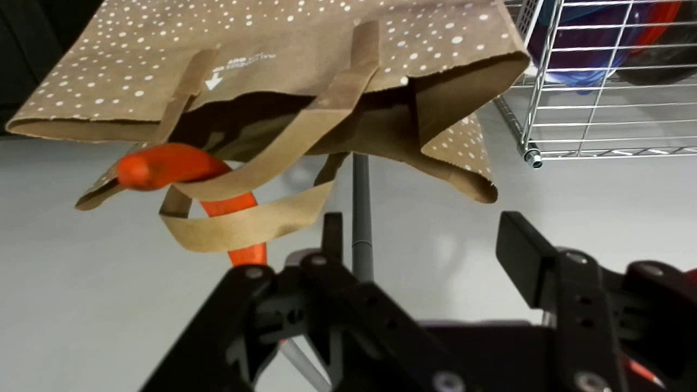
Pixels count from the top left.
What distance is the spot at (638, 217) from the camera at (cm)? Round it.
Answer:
Roughly 74 centimeters.
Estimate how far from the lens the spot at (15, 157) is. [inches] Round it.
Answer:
I'd say 47 inches.
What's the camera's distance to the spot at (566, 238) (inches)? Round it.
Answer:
Estimated at 28 inches.
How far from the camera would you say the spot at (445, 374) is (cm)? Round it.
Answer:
Somewhere near 7 centimeters.
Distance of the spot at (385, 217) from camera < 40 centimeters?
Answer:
no
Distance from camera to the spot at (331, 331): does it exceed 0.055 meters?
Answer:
yes
